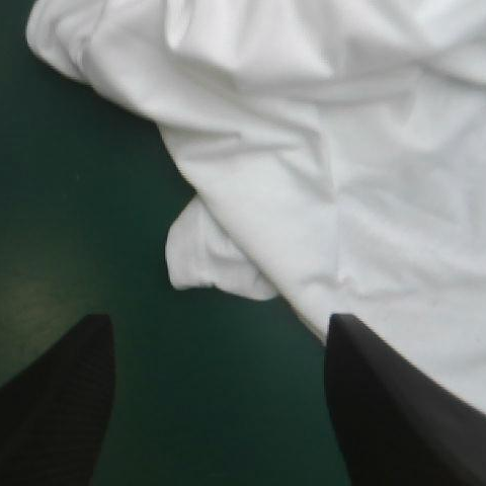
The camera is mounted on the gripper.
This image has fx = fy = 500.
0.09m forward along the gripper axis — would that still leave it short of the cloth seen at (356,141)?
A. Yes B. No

A

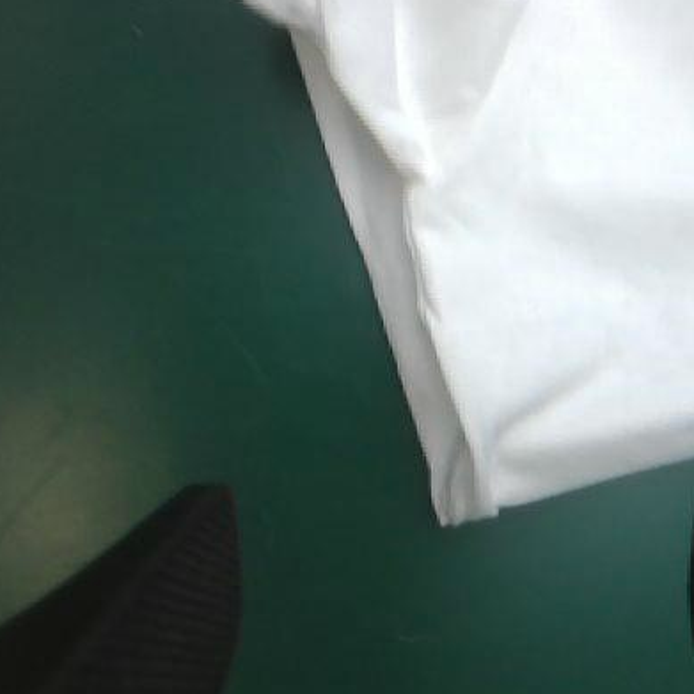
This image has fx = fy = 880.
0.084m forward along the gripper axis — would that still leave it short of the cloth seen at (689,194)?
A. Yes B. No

A

